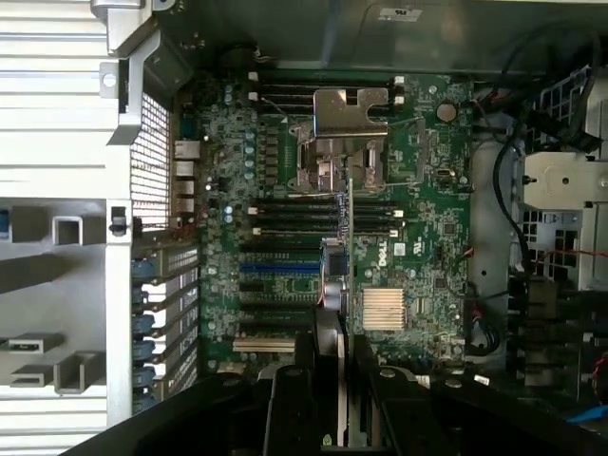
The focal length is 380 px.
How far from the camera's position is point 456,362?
15.72 inches

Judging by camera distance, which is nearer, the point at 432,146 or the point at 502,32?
the point at 502,32

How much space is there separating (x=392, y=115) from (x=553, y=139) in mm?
150

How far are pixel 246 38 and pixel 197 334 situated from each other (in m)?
0.293

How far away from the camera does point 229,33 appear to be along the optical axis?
1.047 feet

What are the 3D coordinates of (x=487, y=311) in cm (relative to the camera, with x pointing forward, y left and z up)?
(40.2, -20.0, -8.5)

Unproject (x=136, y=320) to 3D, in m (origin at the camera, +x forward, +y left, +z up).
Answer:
(0.273, 0.123, -0.065)

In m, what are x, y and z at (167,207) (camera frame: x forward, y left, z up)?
(0.349, 0.127, 0.023)

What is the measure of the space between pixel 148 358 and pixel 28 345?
0.197 meters

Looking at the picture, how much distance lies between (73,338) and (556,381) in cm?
48.8

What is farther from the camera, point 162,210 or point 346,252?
point 162,210

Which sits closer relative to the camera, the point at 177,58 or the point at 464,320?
the point at 177,58

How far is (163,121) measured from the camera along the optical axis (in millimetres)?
335

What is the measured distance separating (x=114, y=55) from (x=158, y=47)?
29 millimetres

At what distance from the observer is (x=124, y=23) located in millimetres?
240

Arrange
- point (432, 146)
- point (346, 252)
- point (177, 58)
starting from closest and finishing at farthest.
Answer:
point (346, 252) < point (177, 58) < point (432, 146)

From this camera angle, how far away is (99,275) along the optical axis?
16.13 inches

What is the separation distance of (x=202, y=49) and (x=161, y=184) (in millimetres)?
129

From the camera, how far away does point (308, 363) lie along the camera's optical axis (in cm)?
12.1

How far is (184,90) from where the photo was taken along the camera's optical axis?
0.366 meters

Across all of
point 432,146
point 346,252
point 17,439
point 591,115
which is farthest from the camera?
point 17,439

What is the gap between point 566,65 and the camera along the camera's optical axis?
13.44 inches

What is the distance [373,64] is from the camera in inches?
14.70
